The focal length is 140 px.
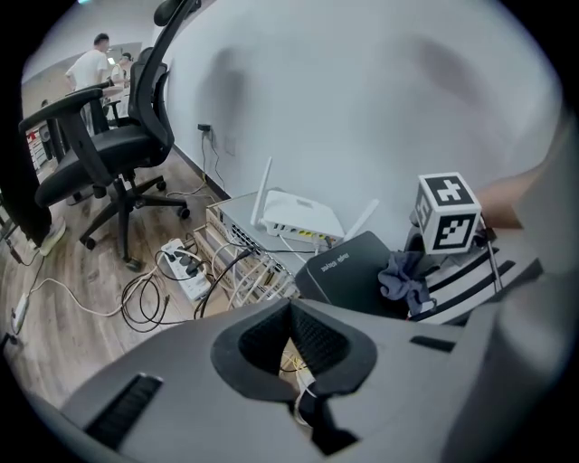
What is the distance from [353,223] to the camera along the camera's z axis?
39.4 centimetres

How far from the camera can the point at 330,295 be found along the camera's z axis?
0.515 ft

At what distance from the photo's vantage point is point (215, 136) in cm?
60.2

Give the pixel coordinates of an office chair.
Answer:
[109, 145]

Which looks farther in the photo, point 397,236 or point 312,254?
point 397,236

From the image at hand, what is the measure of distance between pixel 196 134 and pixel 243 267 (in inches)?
39.88

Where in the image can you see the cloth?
(405,278)

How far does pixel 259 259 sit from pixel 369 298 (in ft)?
0.67

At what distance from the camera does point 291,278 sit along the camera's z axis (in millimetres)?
226

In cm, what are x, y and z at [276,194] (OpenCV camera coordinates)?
(-3.0, -8.3, 30.4)

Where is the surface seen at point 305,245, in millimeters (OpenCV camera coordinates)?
(31, 28, 268)

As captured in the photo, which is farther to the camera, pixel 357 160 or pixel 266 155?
pixel 266 155

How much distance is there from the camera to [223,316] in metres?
0.07

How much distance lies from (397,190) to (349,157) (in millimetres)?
149

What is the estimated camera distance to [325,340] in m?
0.07

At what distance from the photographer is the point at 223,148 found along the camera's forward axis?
0.60 meters

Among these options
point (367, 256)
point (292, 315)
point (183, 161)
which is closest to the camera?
point (292, 315)

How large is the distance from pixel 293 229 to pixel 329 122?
310mm

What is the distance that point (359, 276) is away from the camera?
0.645 feet
